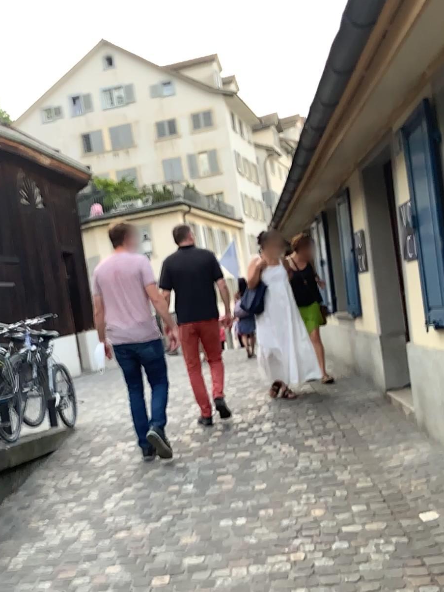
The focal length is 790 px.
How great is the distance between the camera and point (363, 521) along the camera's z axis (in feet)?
13.4

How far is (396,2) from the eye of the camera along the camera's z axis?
133 inches

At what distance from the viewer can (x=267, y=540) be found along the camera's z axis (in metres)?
3.99

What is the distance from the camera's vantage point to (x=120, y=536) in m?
4.35

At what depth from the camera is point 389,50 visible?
156 inches

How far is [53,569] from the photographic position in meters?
3.99
